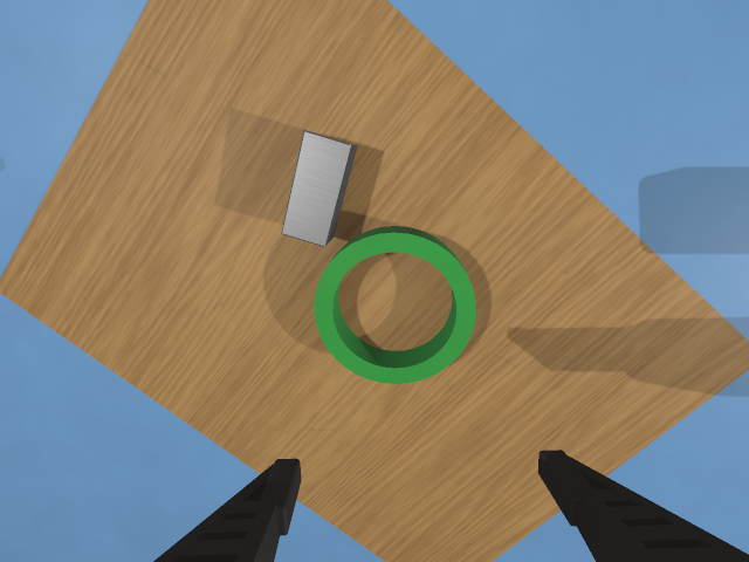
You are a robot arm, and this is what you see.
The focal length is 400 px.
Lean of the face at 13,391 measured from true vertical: 90 deg
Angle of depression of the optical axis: 73 deg
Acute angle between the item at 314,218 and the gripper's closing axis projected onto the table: 72 deg
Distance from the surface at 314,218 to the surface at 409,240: 5.6 centimeters
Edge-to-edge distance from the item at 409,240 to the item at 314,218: 0.8 centimeters
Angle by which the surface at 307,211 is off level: 0 deg
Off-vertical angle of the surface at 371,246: 90 deg
